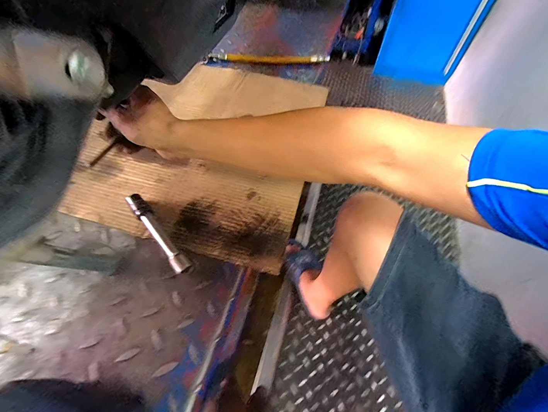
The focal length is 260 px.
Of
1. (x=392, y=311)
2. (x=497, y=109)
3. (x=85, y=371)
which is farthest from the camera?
(x=497, y=109)

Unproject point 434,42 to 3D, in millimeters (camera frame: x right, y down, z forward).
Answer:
(898, -913, 1477)

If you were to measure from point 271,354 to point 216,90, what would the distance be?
748 millimetres

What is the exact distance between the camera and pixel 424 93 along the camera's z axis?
5.237ft

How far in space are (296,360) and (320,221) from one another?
500mm

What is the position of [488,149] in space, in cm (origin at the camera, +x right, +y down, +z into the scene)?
(17.5, -4.6, 21.6)

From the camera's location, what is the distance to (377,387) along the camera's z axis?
2.524 ft

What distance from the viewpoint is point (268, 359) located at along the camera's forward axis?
801 mm

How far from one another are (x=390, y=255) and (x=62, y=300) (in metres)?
0.465

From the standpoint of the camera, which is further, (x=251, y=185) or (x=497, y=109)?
(x=497, y=109)

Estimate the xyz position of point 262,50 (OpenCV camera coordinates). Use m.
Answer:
(-0.035, -0.486, 0.828)

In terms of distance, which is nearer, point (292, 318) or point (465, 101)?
point (292, 318)

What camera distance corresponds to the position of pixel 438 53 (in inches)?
59.41

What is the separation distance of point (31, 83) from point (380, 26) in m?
1.904

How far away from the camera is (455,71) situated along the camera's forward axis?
152.6 cm

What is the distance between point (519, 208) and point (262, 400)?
0.797 meters

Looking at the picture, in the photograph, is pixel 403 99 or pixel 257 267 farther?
pixel 403 99

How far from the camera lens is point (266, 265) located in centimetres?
35.2

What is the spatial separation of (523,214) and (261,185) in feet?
1.008

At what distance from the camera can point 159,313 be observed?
317 mm

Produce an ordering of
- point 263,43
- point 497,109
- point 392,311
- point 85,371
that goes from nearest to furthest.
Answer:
point 85,371 → point 392,311 → point 263,43 → point 497,109

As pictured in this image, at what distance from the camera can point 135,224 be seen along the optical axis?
380 millimetres

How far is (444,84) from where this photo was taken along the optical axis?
1.591 m
